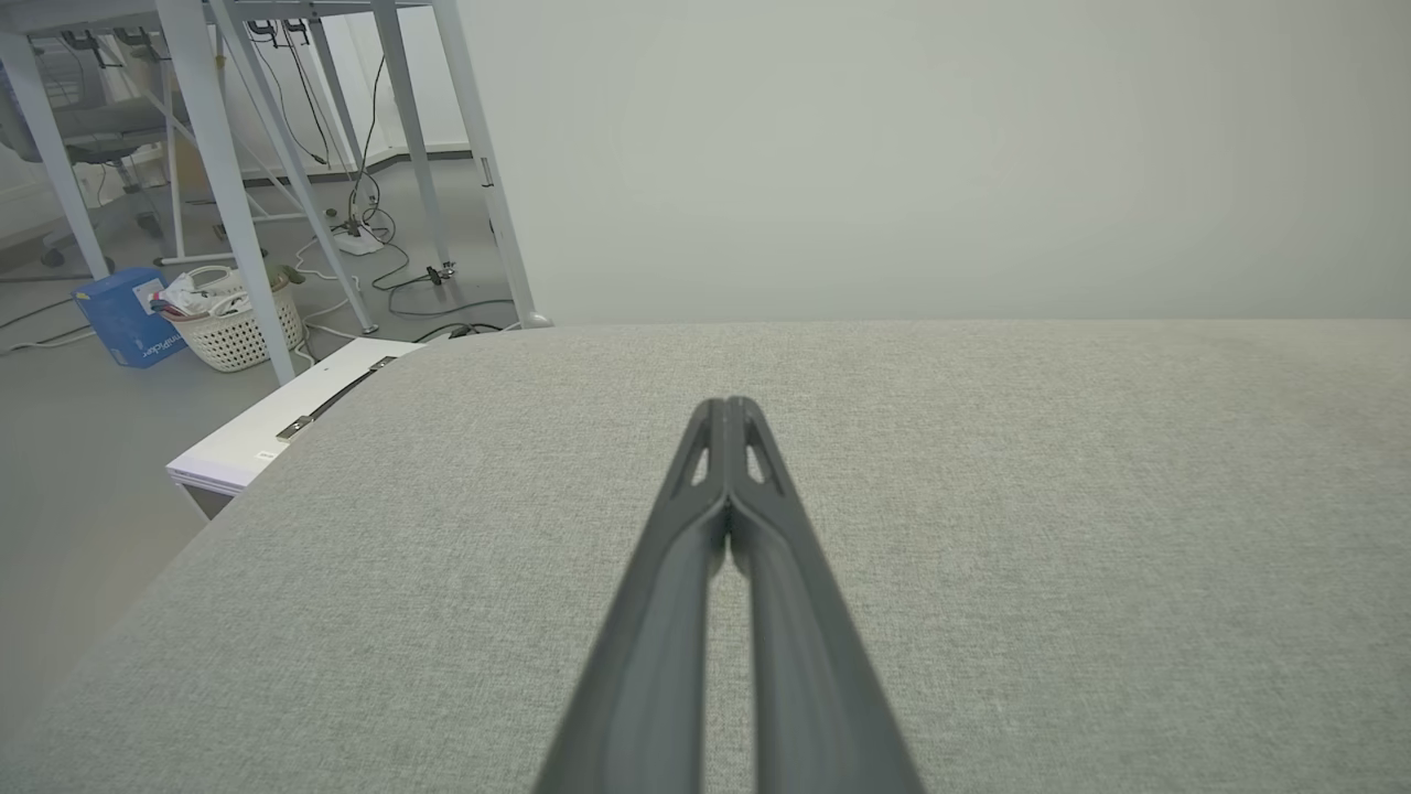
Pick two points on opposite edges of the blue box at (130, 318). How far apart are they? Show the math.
Real span ≈ 22.2 cm
Edge pixels: (113, 275), (150, 364)
Apparent span = √((150 − 113)² + (364 − 275)²) = 96 px
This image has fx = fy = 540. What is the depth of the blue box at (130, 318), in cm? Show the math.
Distance = focal length × real span ÷ apparent span = 540 × 22.2 ÷ 96 = 124.9 cm
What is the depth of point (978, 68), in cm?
52.7
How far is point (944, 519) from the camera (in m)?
0.268
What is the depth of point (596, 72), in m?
0.578
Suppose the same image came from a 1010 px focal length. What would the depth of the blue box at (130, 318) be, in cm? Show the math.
Distance = focal length × real span ÷ apparent span = 1010 × 22.2 ÷ 96 = 233.6 cm
